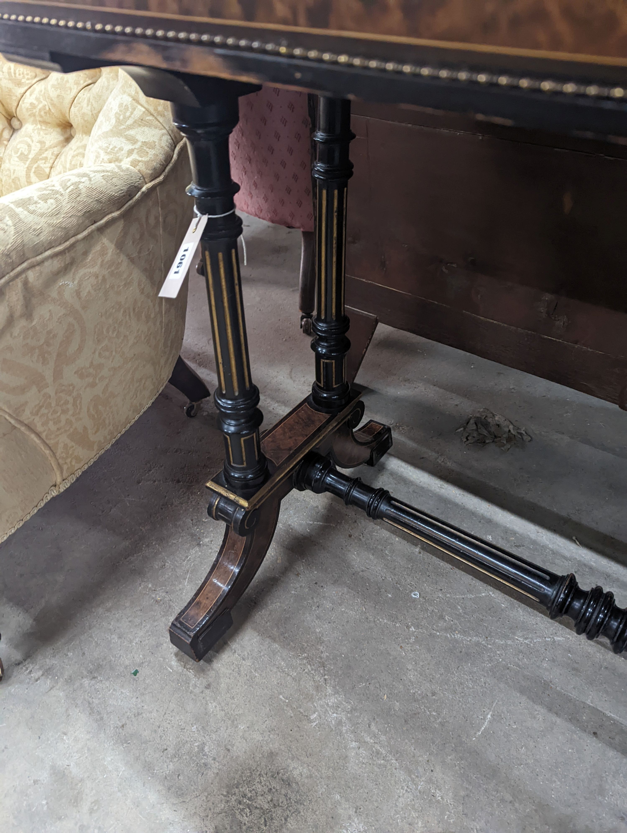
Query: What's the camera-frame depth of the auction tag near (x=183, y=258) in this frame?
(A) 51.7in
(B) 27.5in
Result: B
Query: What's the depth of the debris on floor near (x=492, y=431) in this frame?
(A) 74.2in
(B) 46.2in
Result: B
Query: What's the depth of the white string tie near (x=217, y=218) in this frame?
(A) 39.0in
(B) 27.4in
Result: B
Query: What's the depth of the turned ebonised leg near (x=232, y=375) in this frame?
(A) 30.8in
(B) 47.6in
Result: A
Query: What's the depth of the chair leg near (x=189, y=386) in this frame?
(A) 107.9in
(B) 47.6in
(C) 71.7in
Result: B
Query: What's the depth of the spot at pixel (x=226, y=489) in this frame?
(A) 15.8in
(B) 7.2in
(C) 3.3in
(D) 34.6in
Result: D
